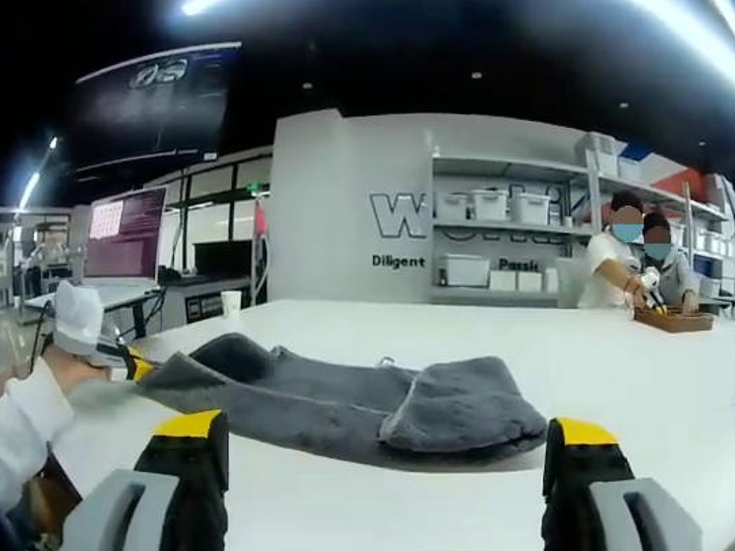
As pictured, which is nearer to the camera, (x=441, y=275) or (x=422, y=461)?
(x=422, y=461)

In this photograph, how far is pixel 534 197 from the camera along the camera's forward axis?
2.015m

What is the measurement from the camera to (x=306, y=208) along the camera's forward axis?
2960 mm

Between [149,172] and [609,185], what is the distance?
333.6 centimetres

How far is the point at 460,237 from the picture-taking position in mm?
2776

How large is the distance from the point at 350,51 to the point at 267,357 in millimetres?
2603

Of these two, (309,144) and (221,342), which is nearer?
(221,342)

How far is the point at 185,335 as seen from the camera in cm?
63.9

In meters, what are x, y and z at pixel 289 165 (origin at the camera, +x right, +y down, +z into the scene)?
(-0.866, -1.222, 2.947)

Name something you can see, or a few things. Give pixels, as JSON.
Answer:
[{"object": "wooden tray", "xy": [673, 314]}]

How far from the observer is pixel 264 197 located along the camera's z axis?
11.659 feet

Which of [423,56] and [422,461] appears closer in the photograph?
[422,461]

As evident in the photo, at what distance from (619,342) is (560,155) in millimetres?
2866

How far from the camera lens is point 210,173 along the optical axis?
3906mm

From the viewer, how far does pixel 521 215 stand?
205.6 centimetres

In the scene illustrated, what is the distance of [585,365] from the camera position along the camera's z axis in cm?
43.0

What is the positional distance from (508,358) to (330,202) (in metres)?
2.675

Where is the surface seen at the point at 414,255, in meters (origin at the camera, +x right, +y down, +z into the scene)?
(0.473, -0.207, 2.886)
